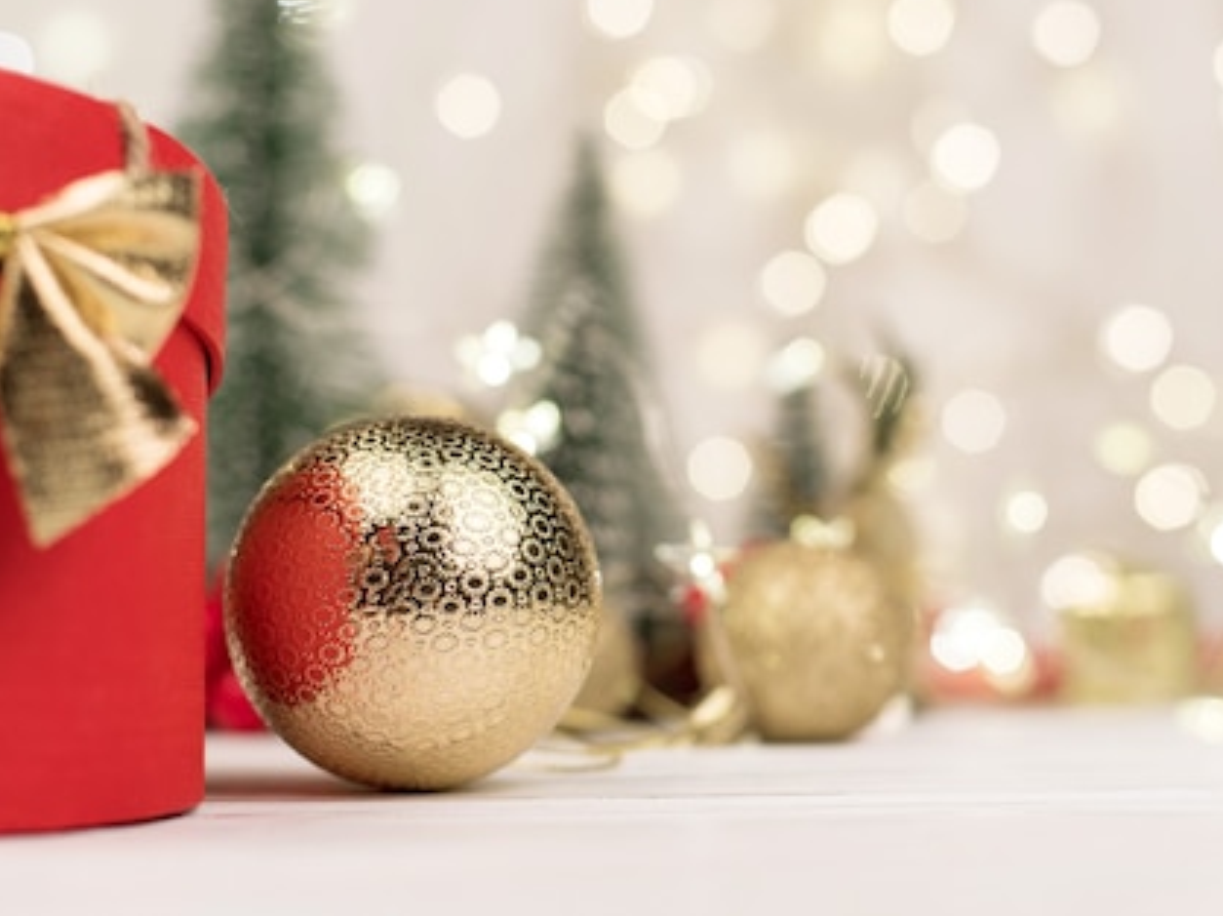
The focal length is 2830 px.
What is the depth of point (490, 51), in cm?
92.1
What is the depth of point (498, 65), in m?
0.92
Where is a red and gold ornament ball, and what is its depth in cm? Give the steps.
Location: (411, 601)
Endpoints: (258, 709), (569, 496)
Apparent size = √((569 − 258)² + (709 − 496)²) = 377 px
True size ≈ 6.2 cm
Depth = focal length × true size / apparent size = 2830 × 6.2 / 377 = 46.5 cm
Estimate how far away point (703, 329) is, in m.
0.92
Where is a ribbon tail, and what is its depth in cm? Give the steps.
Location: (77, 405)
Endpoints: (30, 247), (103, 504)
Apparent size = √((103 − 30)² + (504 − 247)²) = 267 px
True size ≈ 3.8 cm
Depth = focal length × true size / apparent size = 2830 × 3.8 / 267 = 40.3 cm
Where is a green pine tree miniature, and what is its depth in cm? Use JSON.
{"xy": [276, 220], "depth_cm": 76.5}
